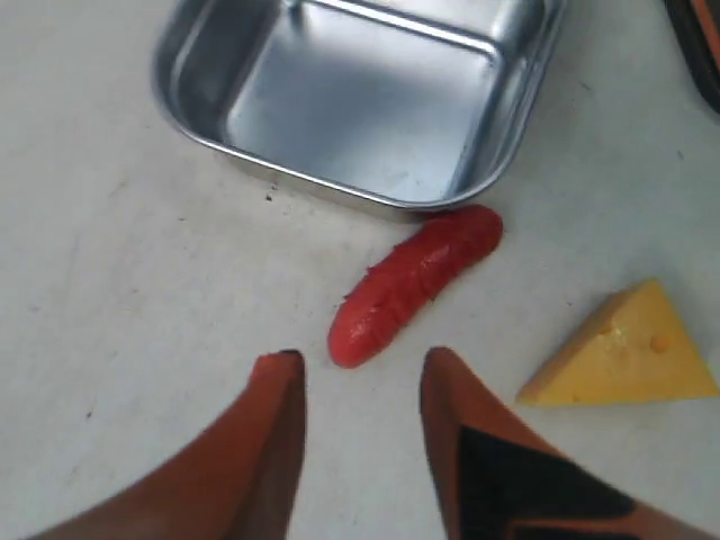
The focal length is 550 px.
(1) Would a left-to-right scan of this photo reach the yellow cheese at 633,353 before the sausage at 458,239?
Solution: No
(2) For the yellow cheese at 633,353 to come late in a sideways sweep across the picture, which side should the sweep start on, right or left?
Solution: Left
